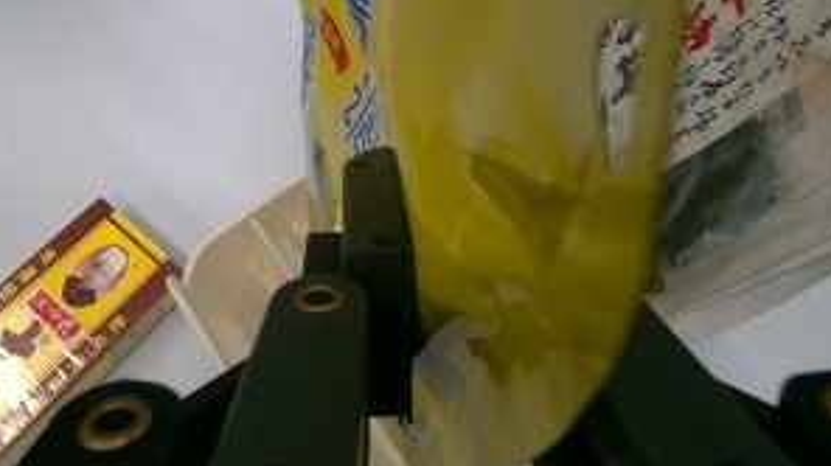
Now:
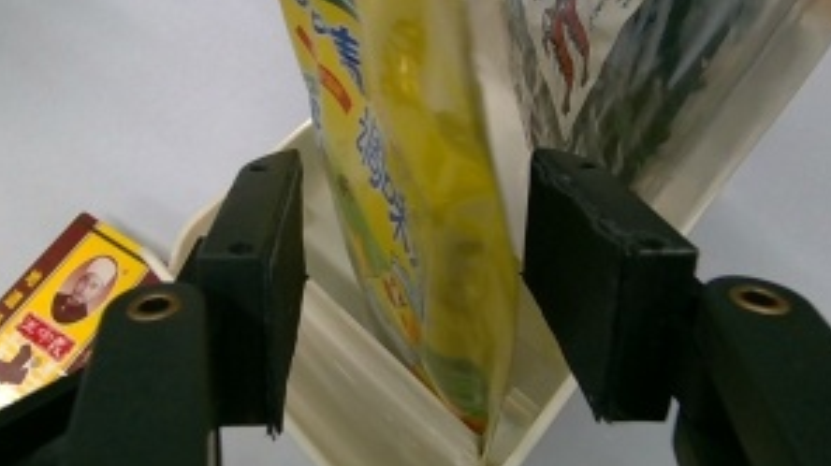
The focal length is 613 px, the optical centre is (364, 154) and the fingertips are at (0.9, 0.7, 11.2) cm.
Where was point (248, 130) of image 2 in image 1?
[265, 134]
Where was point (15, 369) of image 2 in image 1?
[24, 342]
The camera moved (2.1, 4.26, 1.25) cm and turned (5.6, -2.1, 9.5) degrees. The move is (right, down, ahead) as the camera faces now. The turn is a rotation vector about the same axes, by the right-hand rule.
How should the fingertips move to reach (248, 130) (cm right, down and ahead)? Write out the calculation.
Match in image 1: (265, 134)
Lens distortion: small
With the camera's turn undone = (265, 134) rotated by (-5.6, 2.1, -9.5) degrees = (291, 208)
Parallax in y = 208 - 130 = 78 px
Pixels from centre = 208 - 154 = 54 px
Depth = (focal length × move down - pixels from centre × move ahead) / parallax = (613 × 4.26 - 54 × 1.25) / 78 = (2611.38 - 67.5) / 78 = 2543.88 / 78 = 32.6 cm
Right of the camera = (x - centre x) × depth / focal length = (248 - 364) × 32.6 / 613 = -6.2 cm
Down from the camera = (y - centre y) × depth / focal length = (130 - 154) × 32.6 / 613 = -1.3 cm
From the fingertips = (right, down, depth) - fingertips = (-6.2, -1.3, 32.6) - (0.9, 0.7, 11.2) = (-7.1, -2.0, 21.4) cm
Between the fingers? no
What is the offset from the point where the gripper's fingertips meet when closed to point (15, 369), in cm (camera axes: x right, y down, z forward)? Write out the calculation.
Match in image 1: (24, 342)
Lens distortion: small
With the camera's turn undone = (24, 342) rotated by (-5.6, 2.1, -9.5) degrees = (81, 459)
Parallax in y = 459 - 369 = 90 px
Pixels from centre = 459 - 154 = 305 px
Depth = (focal length × move down - pixels from centre × move ahead) / parallax = (613 × 4.26 - 305 × 1.25) / 90 = (2611.38 - 381.25) / 90 = 2230.13 / 90 = 24.8 cm
Right of the camera ≈ -14.3 cm
Down from the camera ≈ 8.8 cm
From the fingertips = (right, down, depth) - fingertips = (-14.3, 8.8, 24.8) - (0.9, 0.7, 11.2) = (-15.2, 8.1, 13.6) cm
Between the fingers? no
